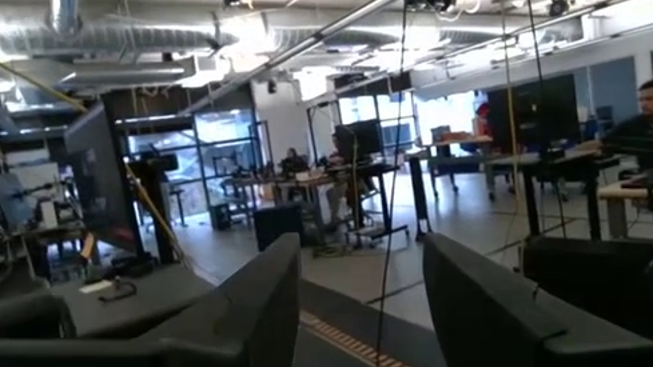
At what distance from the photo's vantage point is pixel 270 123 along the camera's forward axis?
5.560 m

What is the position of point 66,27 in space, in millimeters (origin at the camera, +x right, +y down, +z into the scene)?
(-2141, -1286, 3542)

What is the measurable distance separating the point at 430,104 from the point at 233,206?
2746 millimetres

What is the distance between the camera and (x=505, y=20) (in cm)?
511.4

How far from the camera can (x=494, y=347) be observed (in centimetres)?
7.5

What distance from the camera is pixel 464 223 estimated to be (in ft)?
17.316

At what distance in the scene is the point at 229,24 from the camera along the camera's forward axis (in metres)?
4.270

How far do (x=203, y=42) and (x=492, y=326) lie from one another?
460.6 centimetres

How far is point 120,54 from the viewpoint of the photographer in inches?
160.89

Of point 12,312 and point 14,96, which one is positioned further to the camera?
point 14,96

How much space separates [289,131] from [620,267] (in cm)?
408.3

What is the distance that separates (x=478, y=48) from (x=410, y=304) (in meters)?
3.391

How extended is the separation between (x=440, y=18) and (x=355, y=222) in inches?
104.70

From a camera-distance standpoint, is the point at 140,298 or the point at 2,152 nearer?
the point at 140,298

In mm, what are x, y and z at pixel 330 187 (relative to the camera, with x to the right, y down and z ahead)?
(51, 49, 5691)

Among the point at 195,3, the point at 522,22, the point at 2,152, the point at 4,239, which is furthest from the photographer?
the point at 522,22

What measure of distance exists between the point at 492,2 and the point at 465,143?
1.720 m

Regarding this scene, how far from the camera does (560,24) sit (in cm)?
536.7

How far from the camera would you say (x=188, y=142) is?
5.420 metres

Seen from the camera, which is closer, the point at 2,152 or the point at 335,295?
the point at 335,295

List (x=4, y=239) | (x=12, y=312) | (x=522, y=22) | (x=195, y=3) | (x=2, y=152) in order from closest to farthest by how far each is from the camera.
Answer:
1. (x=12, y=312)
2. (x=4, y=239)
3. (x=195, y=3)
4. (x=2, y=152)
5. (x=522, y=22)

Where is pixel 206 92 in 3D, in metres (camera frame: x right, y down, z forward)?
(-1.511, -1.143, 5.478)

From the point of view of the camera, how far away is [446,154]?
520.2cm
